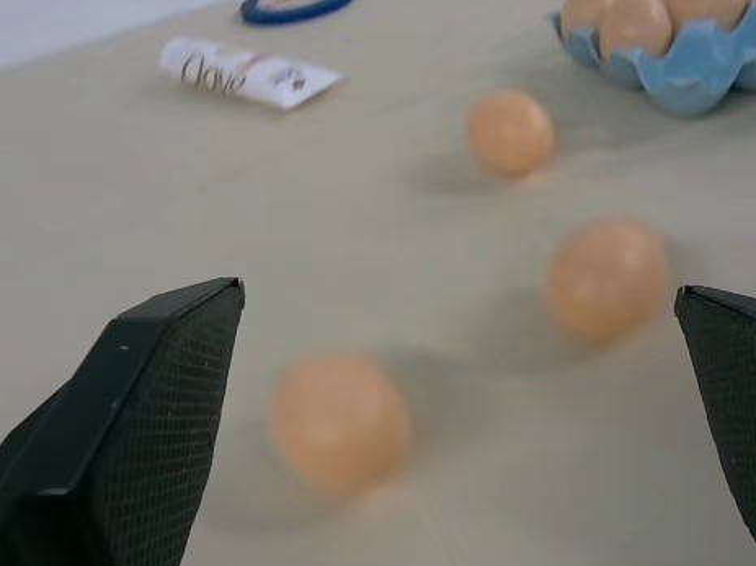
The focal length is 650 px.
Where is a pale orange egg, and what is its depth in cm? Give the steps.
Location: (508, 126)
Edge pixels: (478, 101), (542, 166)
Apparent span = √((542 − 478)² + (166 − 101)²) = 91 px
True span ≈ 4.4 cm
Depth = focal length × true span ÷ apparent span = 650 × 4.4 ÷ 91 = 31.4 cm
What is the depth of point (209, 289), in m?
0.093
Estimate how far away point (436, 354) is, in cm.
22.6
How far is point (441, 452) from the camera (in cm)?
19.4
